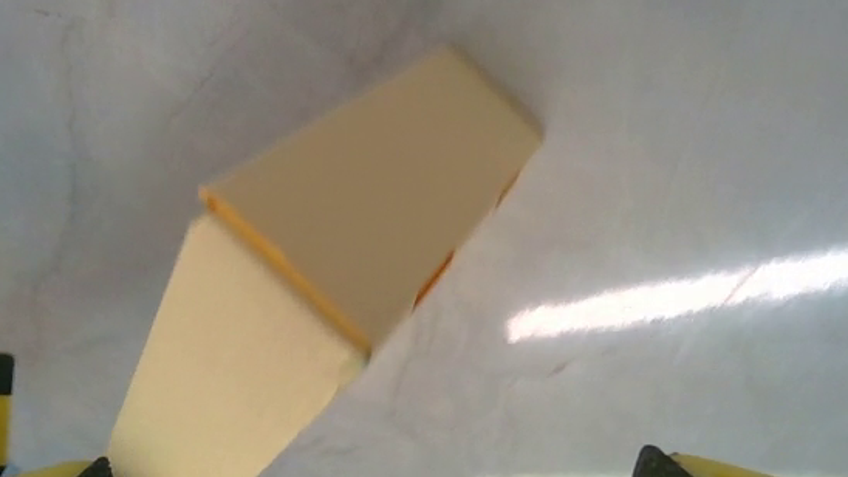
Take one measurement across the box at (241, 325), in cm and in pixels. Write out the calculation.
Real size: about 16.5 cm
Edges: (119, 471), (466, 59)
Size in the image = sqrt((466 - 119)^2 + (471 - 59)^2) = 539 px
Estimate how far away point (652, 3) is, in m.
0.145
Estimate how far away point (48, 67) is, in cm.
27.4
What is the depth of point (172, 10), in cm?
22.0
